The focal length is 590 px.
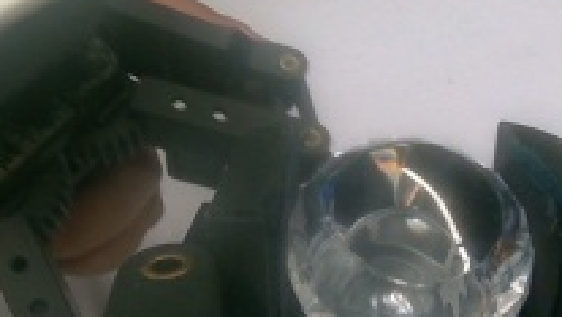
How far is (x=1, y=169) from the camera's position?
127 millimetres

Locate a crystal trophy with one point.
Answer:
[405,247]

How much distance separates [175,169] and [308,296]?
3.35 inches

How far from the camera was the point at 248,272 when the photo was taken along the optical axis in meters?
0.078

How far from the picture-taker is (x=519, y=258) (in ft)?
0.269

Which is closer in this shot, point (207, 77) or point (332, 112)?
point (207, 77)

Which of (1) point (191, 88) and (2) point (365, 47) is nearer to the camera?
(1) point (191, 88)

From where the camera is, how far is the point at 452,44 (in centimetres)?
37.7

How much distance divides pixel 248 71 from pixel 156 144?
30 mm

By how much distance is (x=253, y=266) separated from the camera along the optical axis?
3.08 inches

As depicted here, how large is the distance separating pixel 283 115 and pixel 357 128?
17.4cm

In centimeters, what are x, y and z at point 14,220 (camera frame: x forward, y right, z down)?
(12.9, -5.4, 1.3)

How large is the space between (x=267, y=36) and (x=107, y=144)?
0.877ft

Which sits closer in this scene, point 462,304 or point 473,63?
point 462,304

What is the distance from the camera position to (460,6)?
0.408 meters

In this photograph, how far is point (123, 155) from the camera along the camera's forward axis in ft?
0.506

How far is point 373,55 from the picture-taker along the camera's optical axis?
1.229 ft

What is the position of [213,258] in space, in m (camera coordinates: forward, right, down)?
(0.077, -0.008, 0.013)
